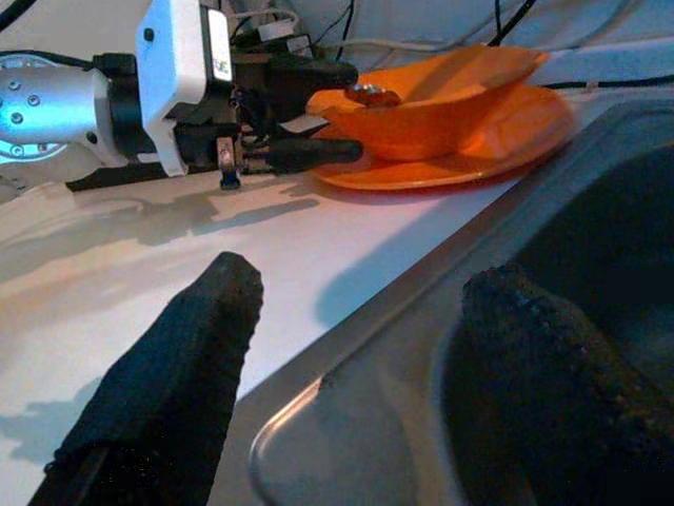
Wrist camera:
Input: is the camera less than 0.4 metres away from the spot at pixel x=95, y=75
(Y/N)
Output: Y.
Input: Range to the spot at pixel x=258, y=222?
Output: About 0.313 metres.
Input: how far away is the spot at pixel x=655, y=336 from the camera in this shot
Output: About 0.313 metres.
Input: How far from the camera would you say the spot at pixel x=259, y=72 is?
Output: About 0.256 metres.
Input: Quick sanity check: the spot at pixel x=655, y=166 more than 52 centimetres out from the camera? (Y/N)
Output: N.
